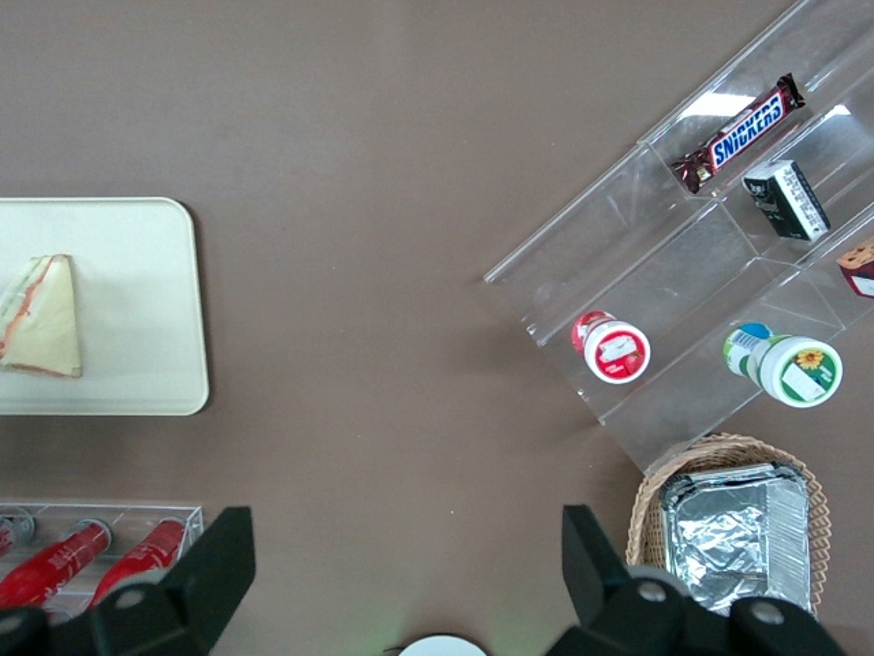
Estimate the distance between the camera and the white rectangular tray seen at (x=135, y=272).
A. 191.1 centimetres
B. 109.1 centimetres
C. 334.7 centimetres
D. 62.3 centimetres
D
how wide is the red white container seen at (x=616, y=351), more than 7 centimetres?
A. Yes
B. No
B
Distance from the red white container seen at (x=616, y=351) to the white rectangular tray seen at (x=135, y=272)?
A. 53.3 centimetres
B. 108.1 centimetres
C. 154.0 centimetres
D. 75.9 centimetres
A
